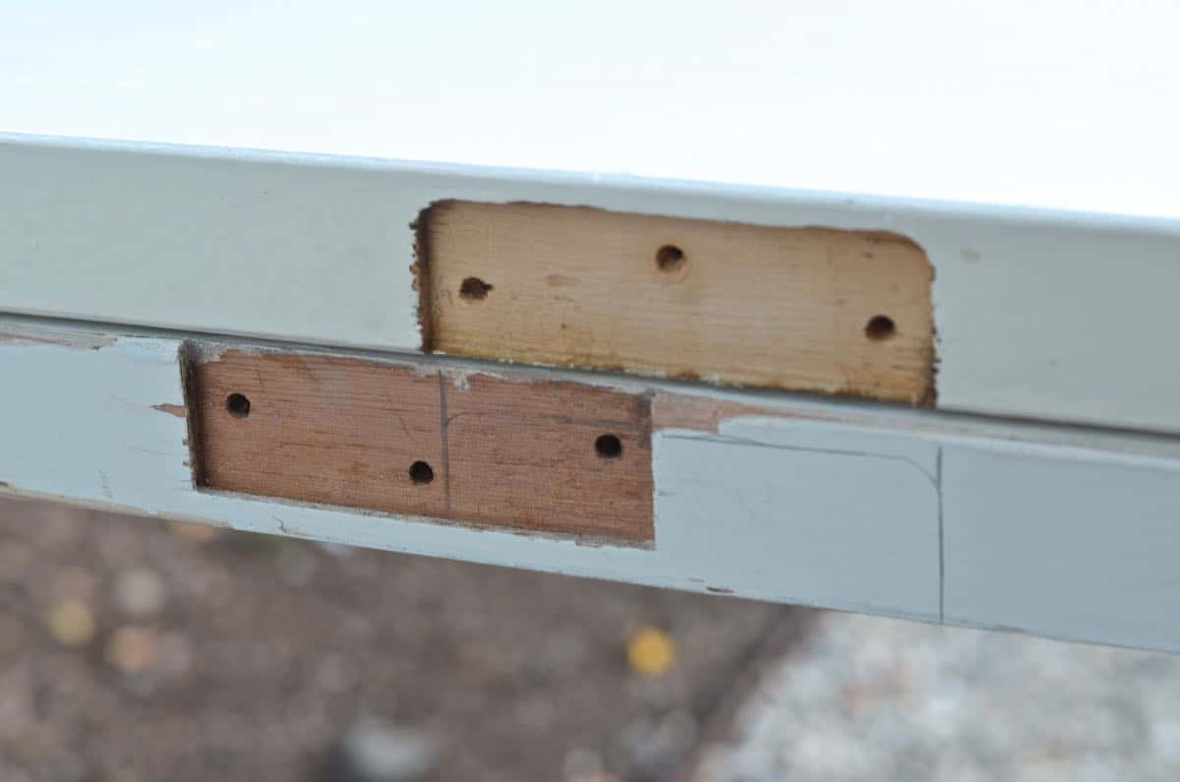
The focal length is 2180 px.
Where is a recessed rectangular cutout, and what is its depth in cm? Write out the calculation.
Position in the image: (678, 297)
Opposite edges: (415, 269), (932, 325)
Span in pixels = √((932 - 415)² + (325 - 269)²) = 520 px
Real span ≈ 8.4 cm
Depth = focal length · real span / span in pixels = 2180 · 8.4 / 520 = 35.2 cm
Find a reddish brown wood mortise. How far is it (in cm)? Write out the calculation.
Position in the image: (429, 429)
Opposite edges: (191, 407), (648, 471)
Span in pixels = √((648 - 191)² + (471 - 407)²) = 461 px
Real span ≈ 8.1 cm
Depth = focal length · real span / span in pixels = 2180 · 8.1 / 461 = 38.3 cm
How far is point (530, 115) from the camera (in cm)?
37.1
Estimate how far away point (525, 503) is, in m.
0.381
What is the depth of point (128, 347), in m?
0.385
